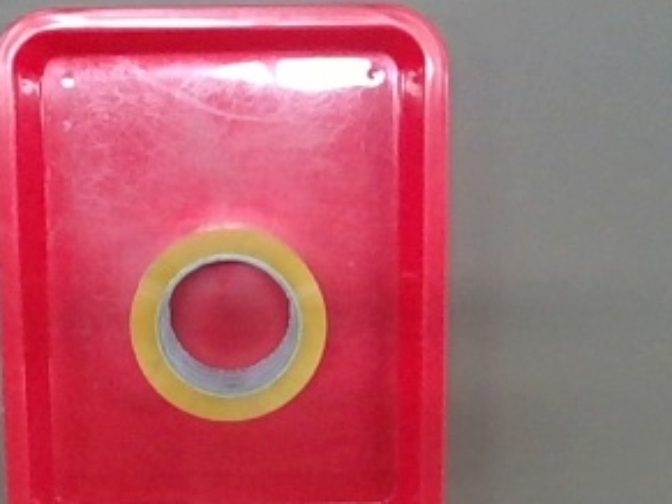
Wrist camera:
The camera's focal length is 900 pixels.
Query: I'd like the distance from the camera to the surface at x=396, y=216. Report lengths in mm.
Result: The camera is 557 mm from the surface at x=396, y=216.
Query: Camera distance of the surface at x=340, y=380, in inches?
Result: The camera is 22.3 in from the surface at x=340, y=380.
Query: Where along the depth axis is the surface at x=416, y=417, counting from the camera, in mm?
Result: Its depth is about 556 mm.
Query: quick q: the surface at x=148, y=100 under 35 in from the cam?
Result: Yep
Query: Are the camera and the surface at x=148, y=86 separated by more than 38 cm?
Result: Yep
